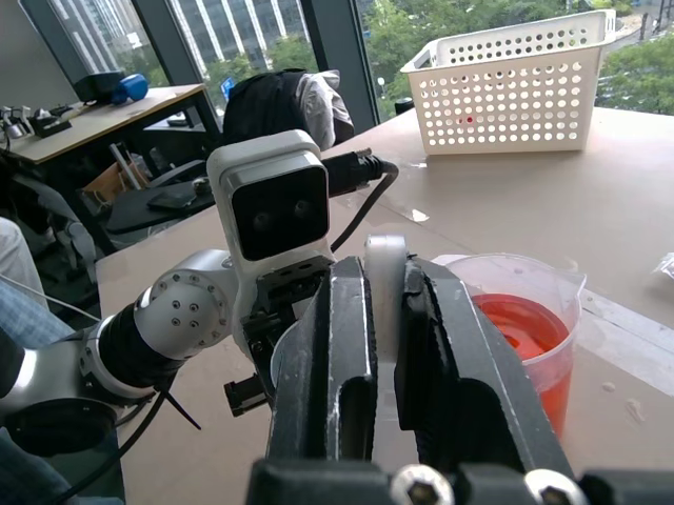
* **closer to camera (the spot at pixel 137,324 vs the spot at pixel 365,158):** The spot at pixel 365,158.
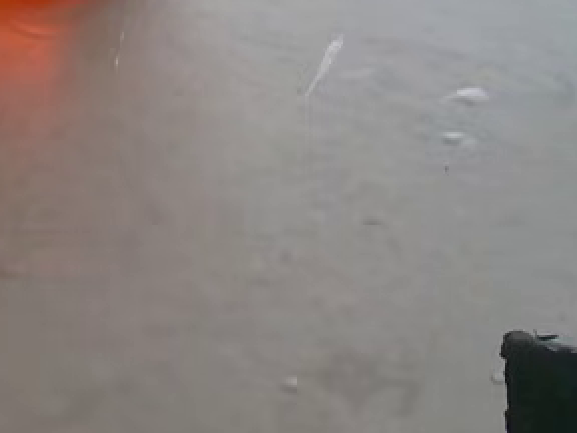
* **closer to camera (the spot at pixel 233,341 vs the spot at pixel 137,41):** The spot at pixel 233,341.
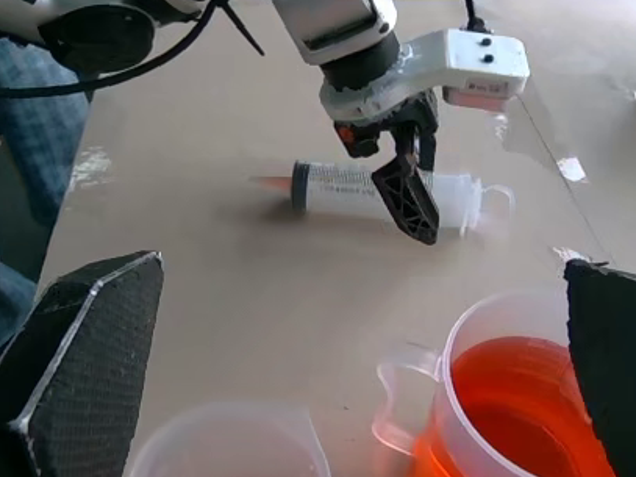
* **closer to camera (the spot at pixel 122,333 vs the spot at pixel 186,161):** The spot at pixel 122,333.
